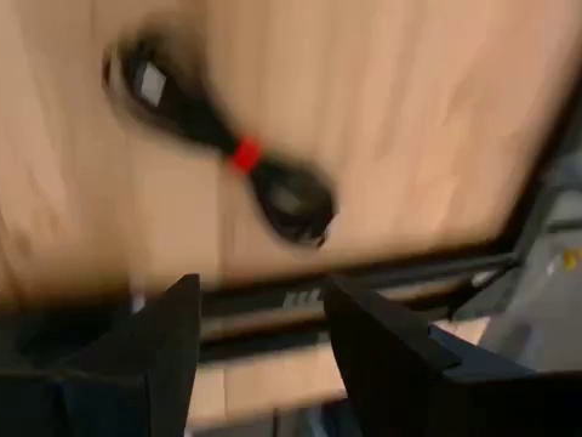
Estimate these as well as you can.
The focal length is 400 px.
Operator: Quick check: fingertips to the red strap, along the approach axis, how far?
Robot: Around 154 mm to go.
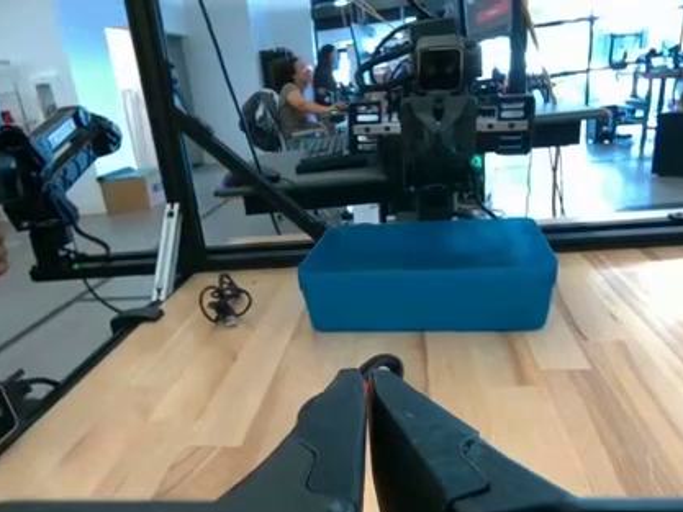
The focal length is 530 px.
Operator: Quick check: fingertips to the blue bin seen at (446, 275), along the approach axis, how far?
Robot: Around 368 mm to go.
